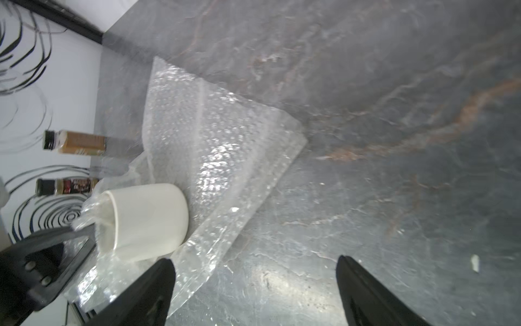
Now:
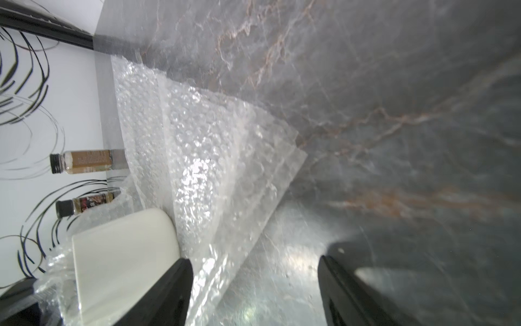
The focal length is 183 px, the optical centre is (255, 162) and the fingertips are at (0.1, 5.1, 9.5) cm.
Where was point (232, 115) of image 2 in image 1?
[259, 115]
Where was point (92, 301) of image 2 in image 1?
[125, 241]
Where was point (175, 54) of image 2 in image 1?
[209, 63]
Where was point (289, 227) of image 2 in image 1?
[291, 176]
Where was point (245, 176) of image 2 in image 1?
[263, 153]
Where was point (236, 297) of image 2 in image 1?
[243, 237]
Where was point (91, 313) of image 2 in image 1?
[123, 251]
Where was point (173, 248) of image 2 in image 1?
[184, 216]
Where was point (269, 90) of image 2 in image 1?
[285, 95]
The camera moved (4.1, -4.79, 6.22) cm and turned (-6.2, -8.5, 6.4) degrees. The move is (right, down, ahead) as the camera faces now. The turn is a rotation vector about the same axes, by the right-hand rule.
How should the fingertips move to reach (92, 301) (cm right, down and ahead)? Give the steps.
In image 1: (125, 241)
Lens distortion: small
Without the rotation = (125, 241) rotated by (6.2, 8.5, -6.4) degrees = (173, 224)
Disparity in x = 173 - 92 = 81 px
Pixels from centre = 173 - 255 = -82 px
Depth = (focal length * move right - pixels from centre * move ahead) / disparity = (183 * 4.1 - (-82) * 6.22) / 81 = (750.3 - (-510.04)) / 81 = 1260.34 / 81 = 15.6 cm
Right of the camera ~ -13.9 cm
Down from the camera ~ 11.1 cm
Offset = (right, down, depth) - fingertips = (-13.9, 11.1, 15.6) - (0.1, 5.1, 9.5) = (-14.0, 6.0, 6.1) cm
Between the fingers? no
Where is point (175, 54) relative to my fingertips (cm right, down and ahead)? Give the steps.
In image 1: (209, 63)
Lens distortion: small
Without the rotation = (209, 63) rotated by (6.2, 8.5, -6.4) degrees = (223, 44)
Disparity in x = 223 - 175 = 48 px
Pixels from centre = 223 - 255 = -32 px
Depth = (focal length * move right - pixels from centre * move ahead) / disparity = (183 * 4.1 - (-32) * 6.22) / 48 = (750.3 - (-199.04)) / 48 = 949.34 / 48 = 19.8 cm
Right of the camera ~ -8.7 cm
Down from the camera ~ -10.9 cm
Offset = (right, down, depth) - fingertips = (-8.7, -10.9, 19.8) - (0.1, 5.1, 9.5) = (-8.8, -16.0, 10.3) cm
Between the fingers? no
